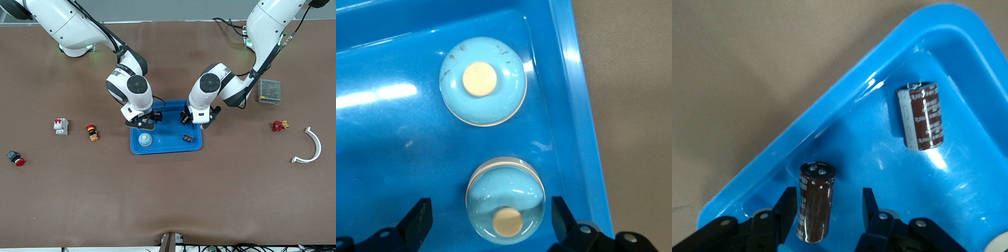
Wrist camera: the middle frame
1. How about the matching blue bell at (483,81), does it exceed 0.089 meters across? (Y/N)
N
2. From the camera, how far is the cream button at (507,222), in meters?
0.135 meters from the camera.
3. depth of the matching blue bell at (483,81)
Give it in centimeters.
I'd say 12.2 centimeters.
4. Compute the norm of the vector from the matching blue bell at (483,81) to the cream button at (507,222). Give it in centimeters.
About 9.4 centimeters, straight-line.
